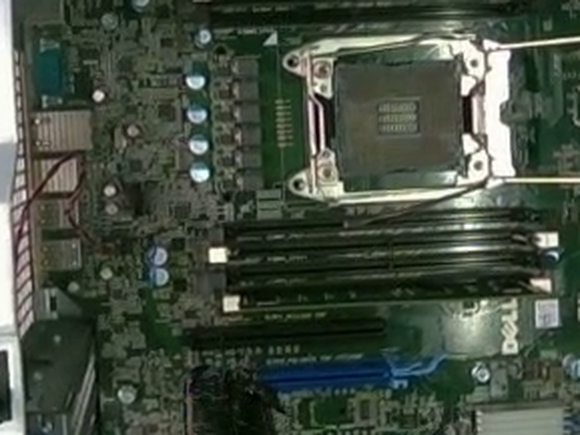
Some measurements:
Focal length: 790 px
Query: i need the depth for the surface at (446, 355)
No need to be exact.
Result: Close to 38 centimetres.
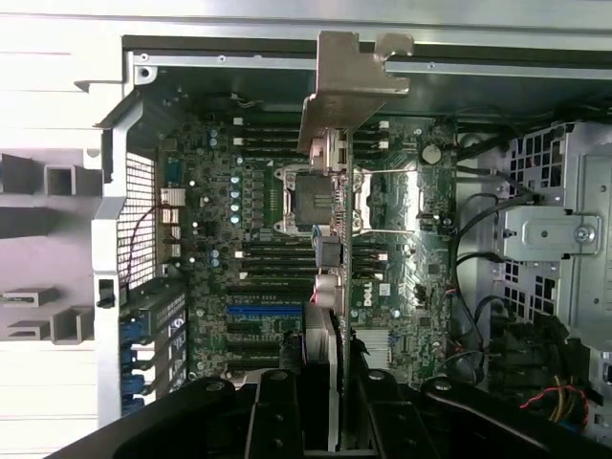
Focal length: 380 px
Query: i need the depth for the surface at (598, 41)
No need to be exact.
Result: Close to 41 centimetres.
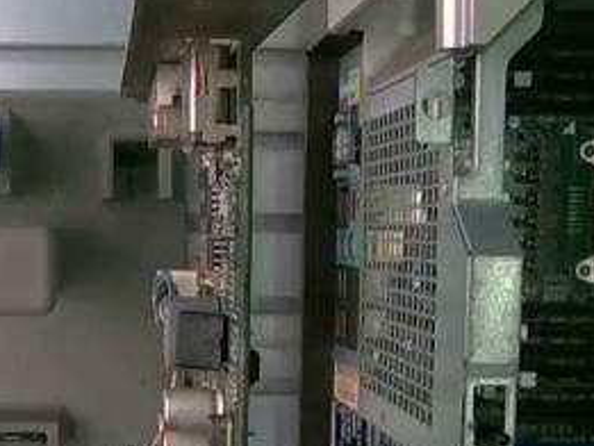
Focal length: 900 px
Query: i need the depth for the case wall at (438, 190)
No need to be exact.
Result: Close to 31 centimetres.
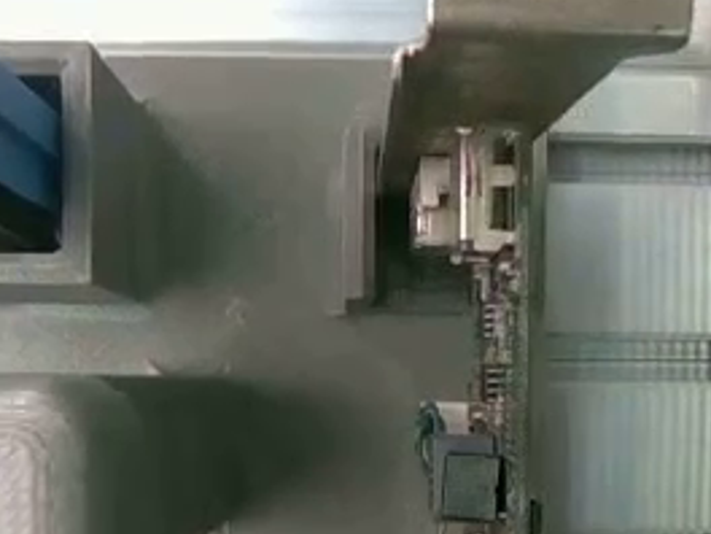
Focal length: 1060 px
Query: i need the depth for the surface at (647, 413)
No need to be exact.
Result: Close to 21 centimetres.
